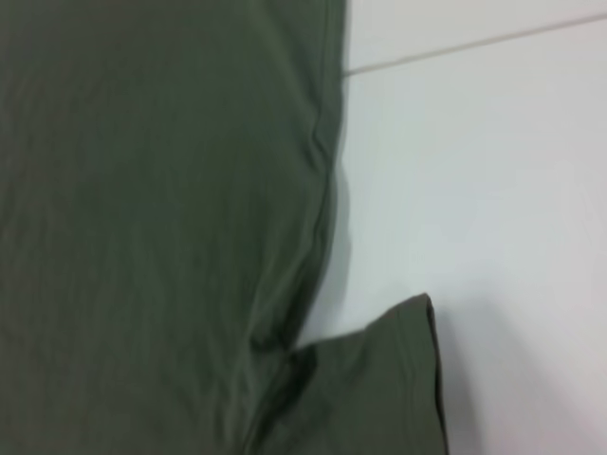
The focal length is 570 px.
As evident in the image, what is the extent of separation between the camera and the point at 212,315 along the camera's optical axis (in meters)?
0.32

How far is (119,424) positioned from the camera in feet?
1.02

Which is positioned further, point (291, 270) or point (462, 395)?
point (291, 270)

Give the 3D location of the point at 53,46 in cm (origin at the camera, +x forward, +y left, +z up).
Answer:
(50.6, 22.3, 15.9)

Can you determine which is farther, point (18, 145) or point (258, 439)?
point (18, 145)

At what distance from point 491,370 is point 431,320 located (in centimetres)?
3.3

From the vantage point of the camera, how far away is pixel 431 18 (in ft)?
1.18

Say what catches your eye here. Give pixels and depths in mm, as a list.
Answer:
- sleeve (379, 379): 267 mm

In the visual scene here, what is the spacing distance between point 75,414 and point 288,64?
252 mm

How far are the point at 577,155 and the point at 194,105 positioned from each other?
0.813ft

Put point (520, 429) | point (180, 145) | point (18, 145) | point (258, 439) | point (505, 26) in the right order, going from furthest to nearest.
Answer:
point (18, 145), point (180, 145), point (505, 26), point (258, 439), point (520, 429)

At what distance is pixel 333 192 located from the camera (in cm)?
32.4

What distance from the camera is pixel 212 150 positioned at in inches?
14.83

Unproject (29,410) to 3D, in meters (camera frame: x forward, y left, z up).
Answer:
(0.336, 0.162, -0.105)

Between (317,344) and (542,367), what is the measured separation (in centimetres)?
10.3

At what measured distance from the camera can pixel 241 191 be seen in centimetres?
35.2

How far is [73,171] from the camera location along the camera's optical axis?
41.8cm

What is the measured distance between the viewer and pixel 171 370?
12.32 inches
